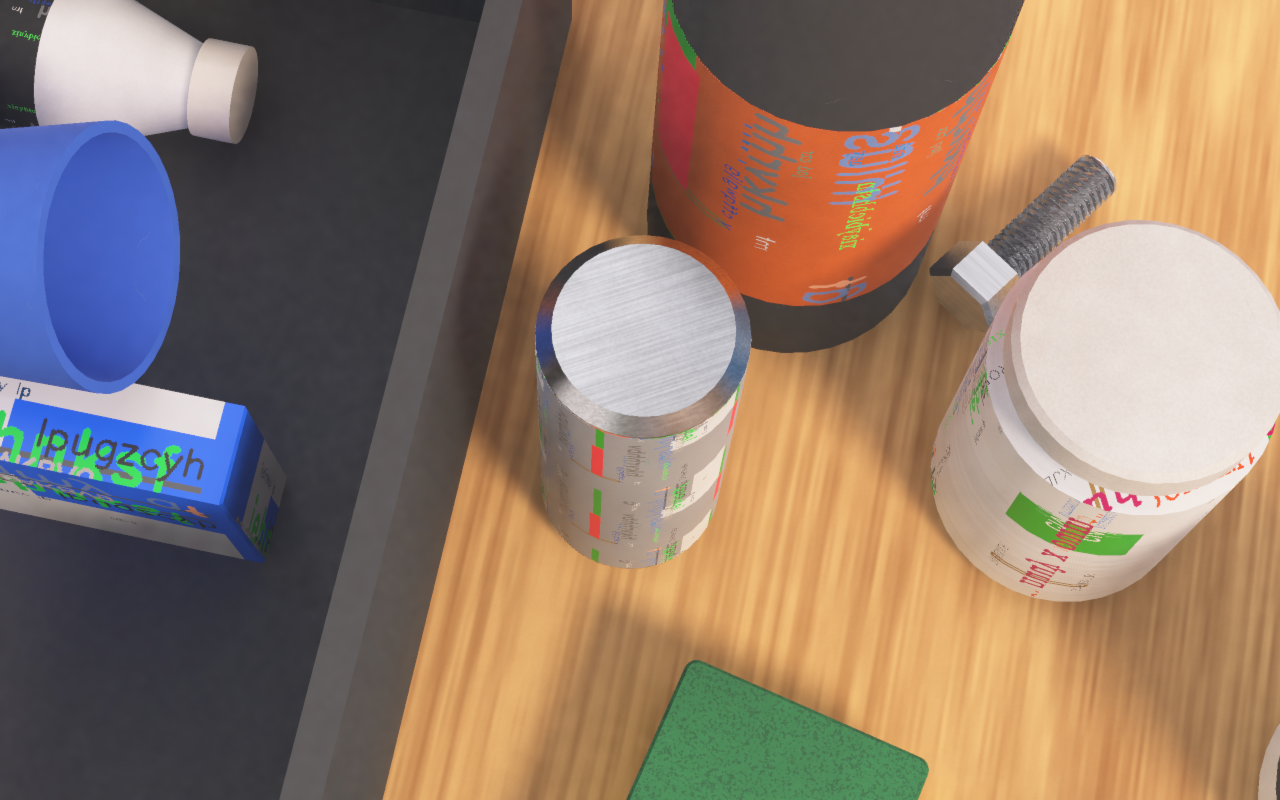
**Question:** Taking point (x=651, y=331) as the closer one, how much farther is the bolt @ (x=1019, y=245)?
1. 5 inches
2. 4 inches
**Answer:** 1

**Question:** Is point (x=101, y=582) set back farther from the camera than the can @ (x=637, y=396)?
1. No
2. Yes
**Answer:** 2

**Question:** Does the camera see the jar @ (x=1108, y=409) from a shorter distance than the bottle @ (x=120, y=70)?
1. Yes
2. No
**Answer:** 1

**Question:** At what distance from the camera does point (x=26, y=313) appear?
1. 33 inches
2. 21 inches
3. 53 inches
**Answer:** 2

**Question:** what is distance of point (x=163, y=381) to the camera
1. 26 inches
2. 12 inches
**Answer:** 1

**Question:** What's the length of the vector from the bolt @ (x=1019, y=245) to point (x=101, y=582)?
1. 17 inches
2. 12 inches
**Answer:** 2

